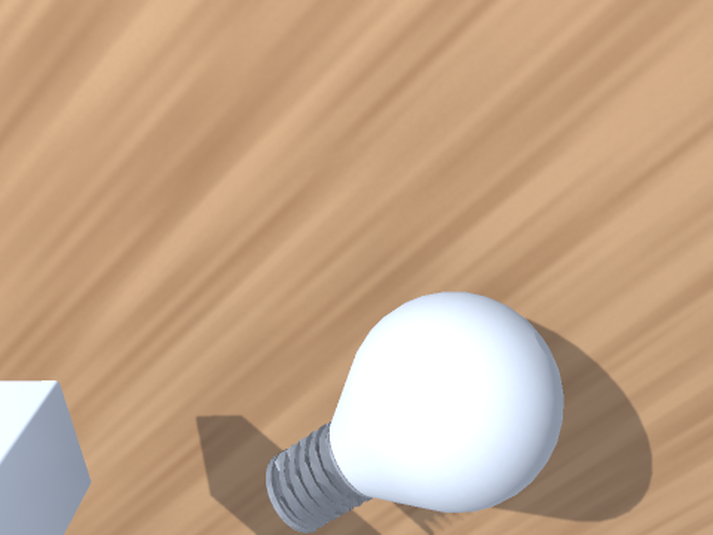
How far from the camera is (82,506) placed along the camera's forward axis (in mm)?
141

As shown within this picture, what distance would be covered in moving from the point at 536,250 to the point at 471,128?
0.074ft

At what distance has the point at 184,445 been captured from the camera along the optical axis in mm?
131

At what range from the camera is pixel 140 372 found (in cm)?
12.4

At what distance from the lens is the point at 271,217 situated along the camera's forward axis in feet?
0.35

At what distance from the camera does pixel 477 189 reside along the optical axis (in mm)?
102

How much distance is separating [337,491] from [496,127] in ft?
0.20

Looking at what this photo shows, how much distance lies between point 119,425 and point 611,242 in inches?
3.69

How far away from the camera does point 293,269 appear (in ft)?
0.36

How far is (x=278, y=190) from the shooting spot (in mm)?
105

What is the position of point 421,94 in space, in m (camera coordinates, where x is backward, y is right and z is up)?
(-0.096, 0.009, 0.024)

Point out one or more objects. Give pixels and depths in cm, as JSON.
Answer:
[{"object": "bulb", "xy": [430, 416], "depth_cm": 8.6}]

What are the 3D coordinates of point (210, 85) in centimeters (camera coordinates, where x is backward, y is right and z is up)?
(-9.8, -2.1, 2.6)

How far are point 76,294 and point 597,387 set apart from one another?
0.09 meters

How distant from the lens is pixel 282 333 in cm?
11.8
